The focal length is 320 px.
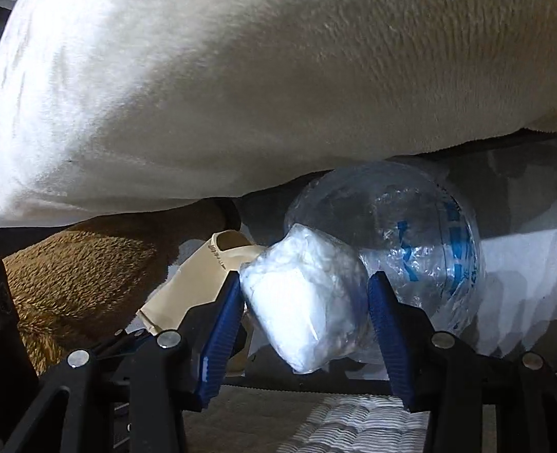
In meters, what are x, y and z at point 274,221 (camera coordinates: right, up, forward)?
(-0.008, 0.008, 0.574)

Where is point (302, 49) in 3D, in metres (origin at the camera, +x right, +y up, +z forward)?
(0.006, 0.046, 0.072)

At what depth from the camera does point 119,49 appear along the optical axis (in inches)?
3.11

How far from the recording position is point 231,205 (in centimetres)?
55.1

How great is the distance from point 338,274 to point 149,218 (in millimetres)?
351

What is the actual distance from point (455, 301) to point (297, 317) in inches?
14.03

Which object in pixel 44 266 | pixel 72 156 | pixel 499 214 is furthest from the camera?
pixel 499 214

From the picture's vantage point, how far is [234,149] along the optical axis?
0.139 metres

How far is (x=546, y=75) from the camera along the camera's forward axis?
0.225ft

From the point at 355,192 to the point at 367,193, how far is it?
18 mm

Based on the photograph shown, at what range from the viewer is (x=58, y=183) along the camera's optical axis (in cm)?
16.9

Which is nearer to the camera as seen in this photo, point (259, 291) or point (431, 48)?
point (431, 48)

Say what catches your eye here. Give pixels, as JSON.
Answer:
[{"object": "paper bag", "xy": [201, 275]}]

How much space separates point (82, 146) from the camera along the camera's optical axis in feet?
0.406

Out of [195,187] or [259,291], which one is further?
[195,187]

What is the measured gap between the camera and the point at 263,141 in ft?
0.434

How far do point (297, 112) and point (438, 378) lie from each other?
9.4 cm

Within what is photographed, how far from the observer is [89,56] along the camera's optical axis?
0.086 meters
